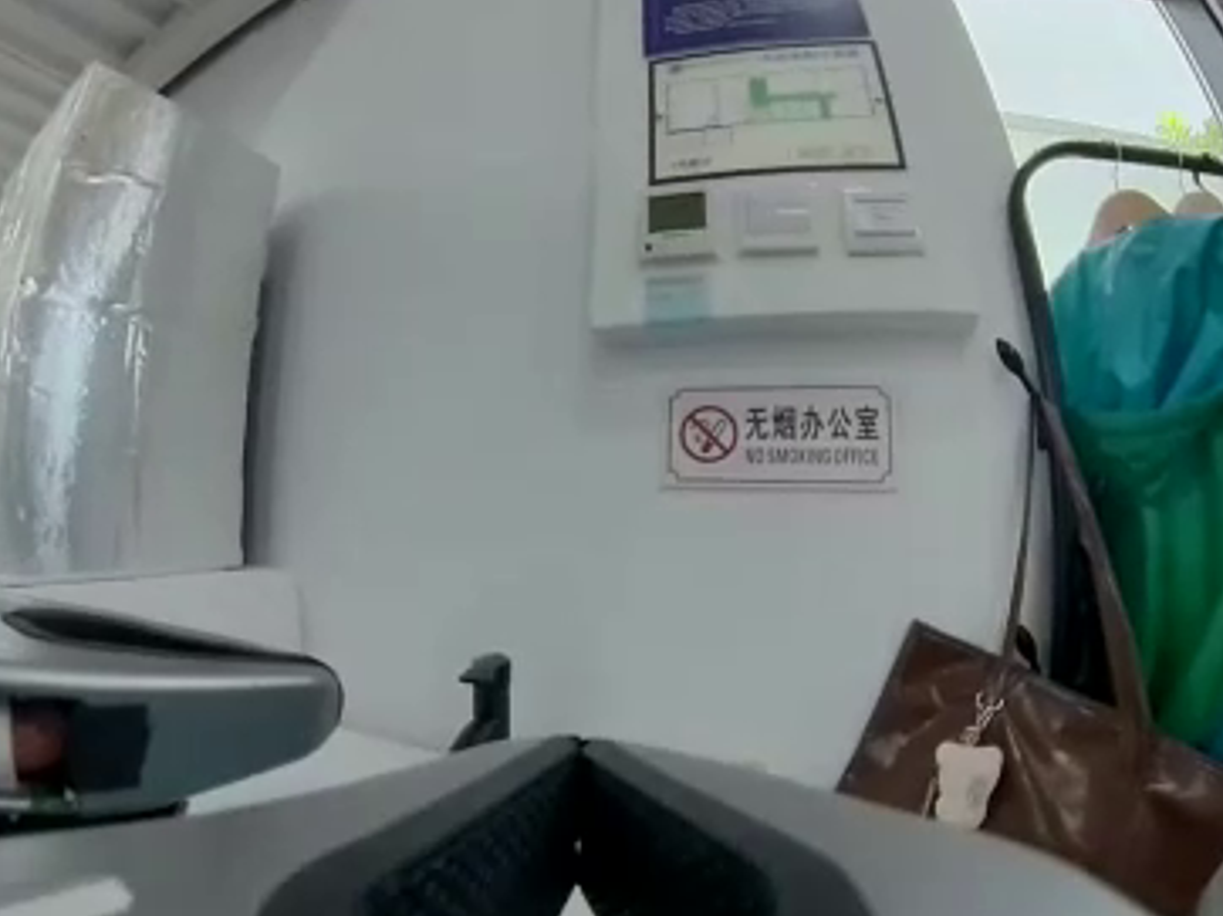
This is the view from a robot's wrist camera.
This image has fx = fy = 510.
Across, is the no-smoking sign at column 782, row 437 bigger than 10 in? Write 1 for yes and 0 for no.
0
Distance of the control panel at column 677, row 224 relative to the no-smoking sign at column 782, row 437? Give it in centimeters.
26.2 cm
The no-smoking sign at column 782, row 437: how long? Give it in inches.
9.3 in
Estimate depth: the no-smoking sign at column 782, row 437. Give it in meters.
0.524 m
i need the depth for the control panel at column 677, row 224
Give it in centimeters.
52.3 cm
